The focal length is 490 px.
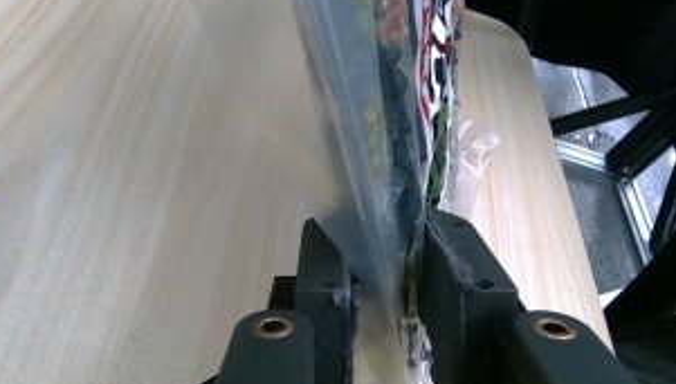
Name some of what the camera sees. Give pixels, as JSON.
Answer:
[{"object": "film", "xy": [360, 86]}]

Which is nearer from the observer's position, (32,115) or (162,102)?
(32,115)

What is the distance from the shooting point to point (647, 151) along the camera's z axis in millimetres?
1274

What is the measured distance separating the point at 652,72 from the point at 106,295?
1424 millimetres

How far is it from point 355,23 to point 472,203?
0.531 feet

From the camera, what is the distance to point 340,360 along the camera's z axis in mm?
79

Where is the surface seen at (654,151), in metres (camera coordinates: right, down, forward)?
(0.827, -0.105, 1.266)

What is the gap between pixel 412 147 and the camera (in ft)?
0.312

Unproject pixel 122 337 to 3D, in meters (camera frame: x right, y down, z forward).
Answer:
(-0.065, 0.044, 0.145)

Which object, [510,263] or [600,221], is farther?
[600,221]

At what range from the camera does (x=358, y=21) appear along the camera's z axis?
0.262 feet

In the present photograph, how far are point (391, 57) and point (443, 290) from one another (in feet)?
0.139

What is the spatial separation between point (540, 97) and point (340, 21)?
25.8 cm

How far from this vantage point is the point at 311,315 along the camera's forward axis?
0.257 ft

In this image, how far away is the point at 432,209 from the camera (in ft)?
0.366

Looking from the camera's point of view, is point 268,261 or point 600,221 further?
point 600,221

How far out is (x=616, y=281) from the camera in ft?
3.724

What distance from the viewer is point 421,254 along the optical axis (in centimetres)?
10.2
